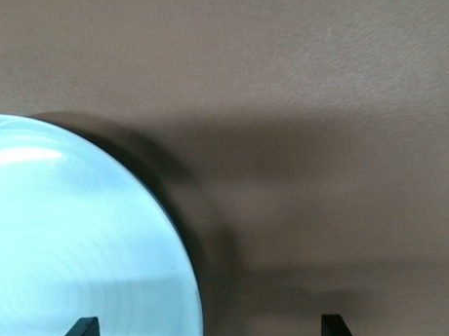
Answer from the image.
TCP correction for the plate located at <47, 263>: left 89 mm, then up 14 mm
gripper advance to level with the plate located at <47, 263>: 38 mm
